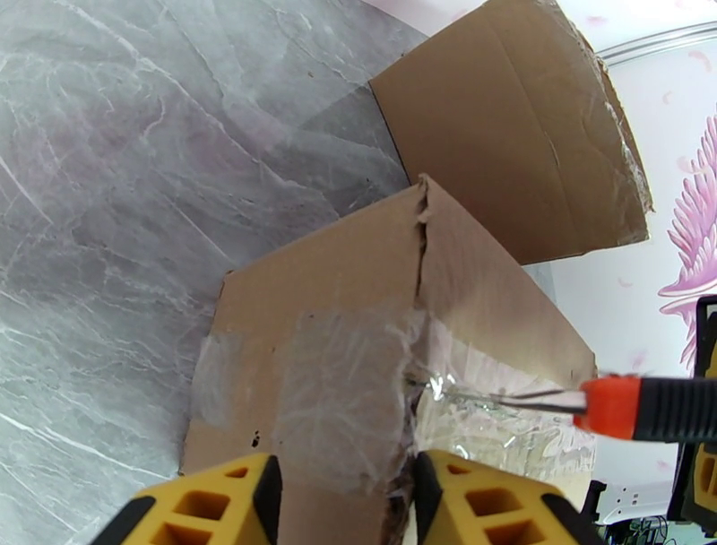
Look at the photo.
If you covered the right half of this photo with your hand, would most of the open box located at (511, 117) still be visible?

no

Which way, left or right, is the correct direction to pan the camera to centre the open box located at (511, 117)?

right

